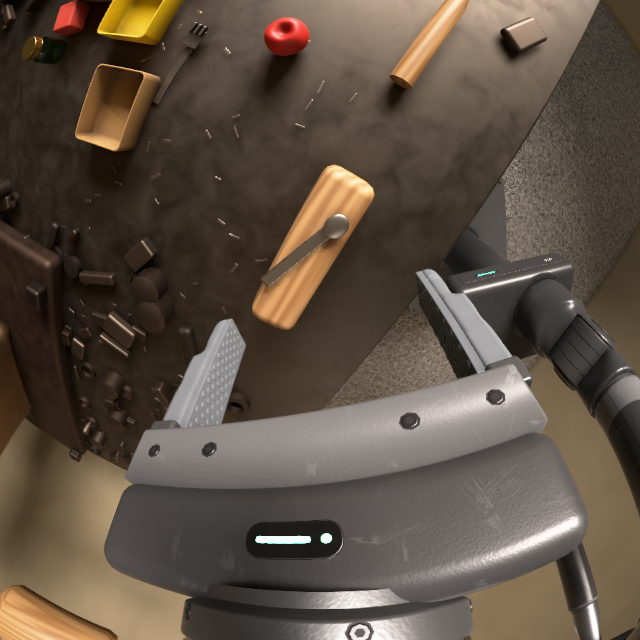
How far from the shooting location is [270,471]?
0.058m

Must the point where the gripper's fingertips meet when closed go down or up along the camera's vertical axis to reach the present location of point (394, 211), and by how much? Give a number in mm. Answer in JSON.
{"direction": "up", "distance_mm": 164}

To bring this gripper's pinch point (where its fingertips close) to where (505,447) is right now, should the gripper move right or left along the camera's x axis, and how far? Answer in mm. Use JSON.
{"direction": "right", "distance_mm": 34}

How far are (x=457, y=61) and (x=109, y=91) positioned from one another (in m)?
0.556

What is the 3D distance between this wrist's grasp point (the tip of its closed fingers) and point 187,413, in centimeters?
8.6

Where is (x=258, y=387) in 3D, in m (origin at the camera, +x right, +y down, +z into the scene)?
(-0.138, 0.151, 0.632)

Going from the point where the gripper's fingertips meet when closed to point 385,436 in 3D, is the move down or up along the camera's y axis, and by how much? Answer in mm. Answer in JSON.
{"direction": "down", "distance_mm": 30}

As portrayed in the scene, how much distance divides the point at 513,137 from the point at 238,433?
54.0cm

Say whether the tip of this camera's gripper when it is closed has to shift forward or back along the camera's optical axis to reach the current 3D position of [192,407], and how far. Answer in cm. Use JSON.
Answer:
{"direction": "back", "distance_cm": 5.2}

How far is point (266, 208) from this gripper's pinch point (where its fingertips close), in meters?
0.327

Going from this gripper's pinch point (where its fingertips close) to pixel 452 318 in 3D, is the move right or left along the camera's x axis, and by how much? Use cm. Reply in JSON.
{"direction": "right", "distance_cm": 4.8}

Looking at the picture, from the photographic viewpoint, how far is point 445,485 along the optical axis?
4.4cm

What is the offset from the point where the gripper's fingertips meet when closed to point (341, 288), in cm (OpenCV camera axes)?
(3.4, -4.9, 34.3)

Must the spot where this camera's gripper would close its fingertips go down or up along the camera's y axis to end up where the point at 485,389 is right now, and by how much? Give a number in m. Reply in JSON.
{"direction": "down", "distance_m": 0.021}

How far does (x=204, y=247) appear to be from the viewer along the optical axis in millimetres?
456

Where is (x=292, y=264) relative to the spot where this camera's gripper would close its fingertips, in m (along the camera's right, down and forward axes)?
(-0.040, -0.070, 0.234)

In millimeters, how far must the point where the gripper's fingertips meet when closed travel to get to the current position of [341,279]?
341

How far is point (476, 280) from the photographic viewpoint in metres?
0.545

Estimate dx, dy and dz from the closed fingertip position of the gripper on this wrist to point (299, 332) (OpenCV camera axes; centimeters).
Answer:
(-4.1, 2.8, 39.4)

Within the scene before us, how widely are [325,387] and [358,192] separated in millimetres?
424
